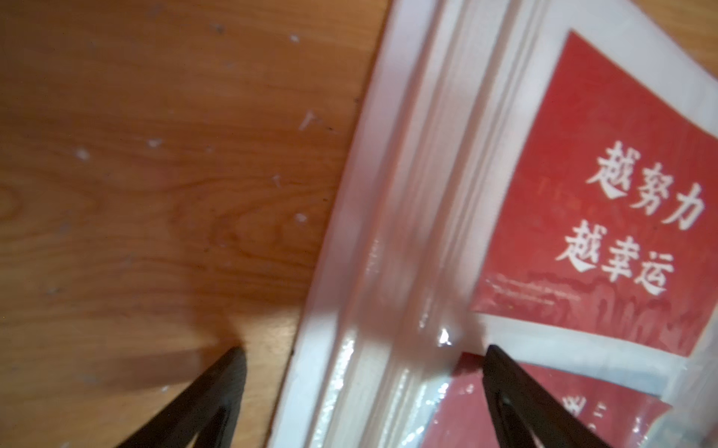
Estimate depth: point (70, 53). (in centimeters) about 6.4cm
Estimate the camera's range to point (109, 173). (in centimeters) about 7.1cm
For this image, determine the depth of point (186, 294). (in centimeters) about 8.3cm
Give me the range from the camera to point (252, 344). (in centimeters) about 9.2cm
How far is point (70, 53) from point (186, 294)? (in centimeters) about 6.8cm
